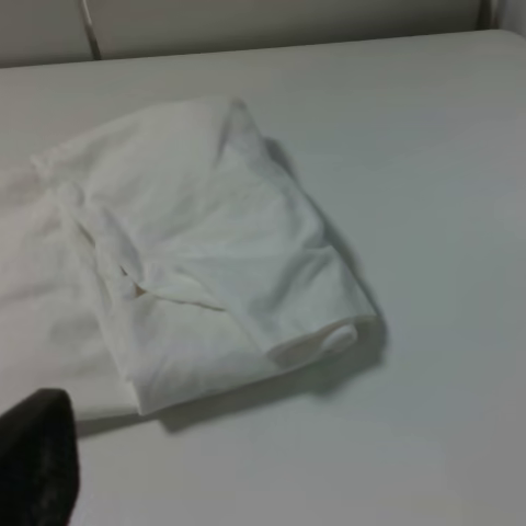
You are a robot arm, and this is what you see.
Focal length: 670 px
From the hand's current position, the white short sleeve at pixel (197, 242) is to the left.
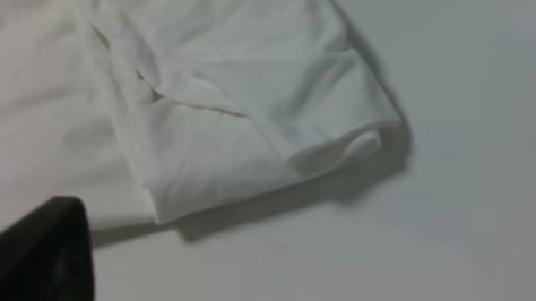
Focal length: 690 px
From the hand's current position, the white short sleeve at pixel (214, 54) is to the left.
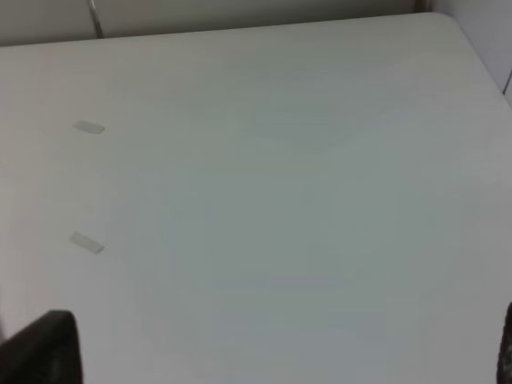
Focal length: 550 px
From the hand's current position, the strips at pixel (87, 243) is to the left.
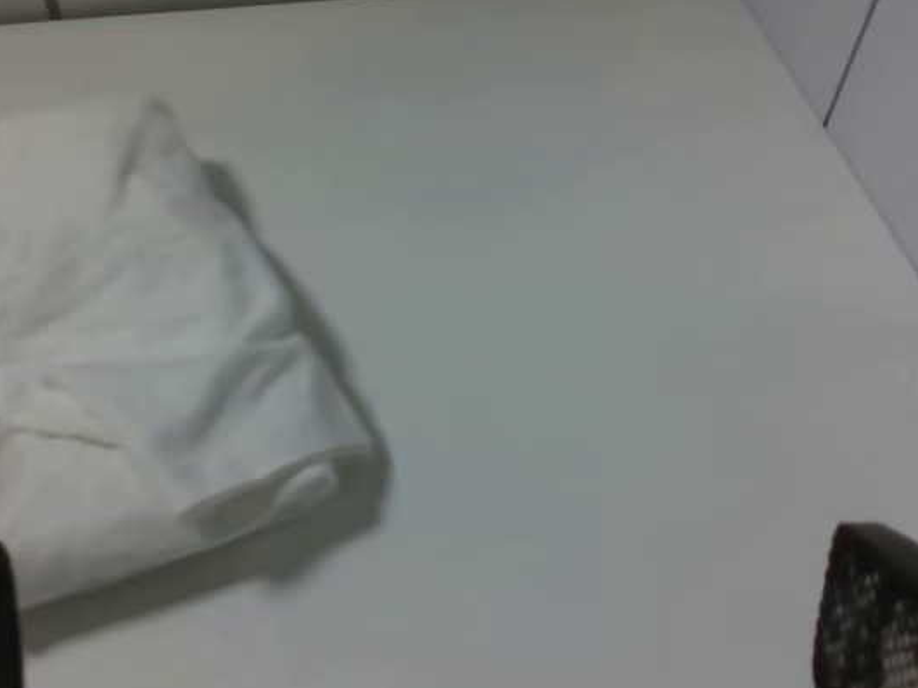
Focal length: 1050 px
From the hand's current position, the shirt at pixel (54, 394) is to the left.
